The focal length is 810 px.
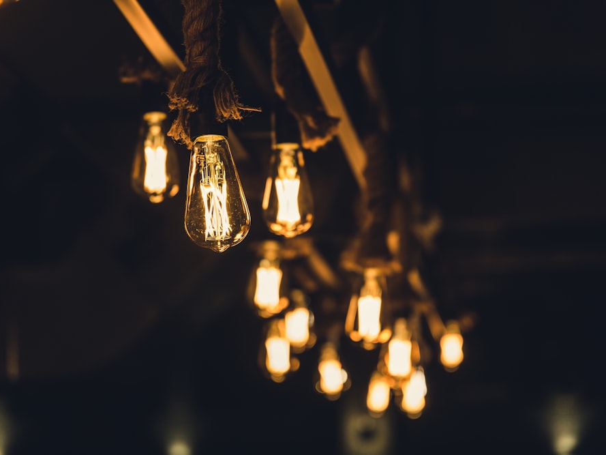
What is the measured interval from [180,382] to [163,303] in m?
1.30

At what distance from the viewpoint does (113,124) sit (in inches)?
123

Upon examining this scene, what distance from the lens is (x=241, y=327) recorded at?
6681 millimetres

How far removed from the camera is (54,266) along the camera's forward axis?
4.67 meters

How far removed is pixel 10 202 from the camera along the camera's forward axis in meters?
4.15

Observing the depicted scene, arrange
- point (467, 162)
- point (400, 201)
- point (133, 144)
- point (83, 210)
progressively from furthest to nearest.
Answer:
point (467, 162) → point (83, 210) → point (400, 201) → point (133, 144)

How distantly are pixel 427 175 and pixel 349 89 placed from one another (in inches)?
96.0

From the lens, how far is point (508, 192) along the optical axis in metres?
5.48

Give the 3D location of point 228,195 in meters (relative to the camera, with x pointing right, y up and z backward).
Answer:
(-0.12, 0.05, -1.27)

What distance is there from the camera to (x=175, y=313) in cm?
611

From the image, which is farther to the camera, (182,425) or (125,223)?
(182,425)

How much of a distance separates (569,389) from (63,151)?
4640 millimetres

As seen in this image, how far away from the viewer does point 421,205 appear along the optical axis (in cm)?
495

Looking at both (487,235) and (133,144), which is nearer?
(133,144)

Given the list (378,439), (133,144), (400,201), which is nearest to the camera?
(133,144)

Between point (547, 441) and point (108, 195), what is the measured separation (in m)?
4.08

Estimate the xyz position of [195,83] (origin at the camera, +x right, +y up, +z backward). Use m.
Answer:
(-0.17, 0.23, -1.30)

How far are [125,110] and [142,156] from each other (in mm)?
1013

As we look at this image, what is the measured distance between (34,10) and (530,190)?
12.4 feet

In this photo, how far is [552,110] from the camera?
4703 millimetres

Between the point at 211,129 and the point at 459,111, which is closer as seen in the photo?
the point at 211,129

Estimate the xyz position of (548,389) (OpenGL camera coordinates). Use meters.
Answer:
(2.03, -1.35, -6.74)

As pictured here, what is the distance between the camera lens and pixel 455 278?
717 centimetres
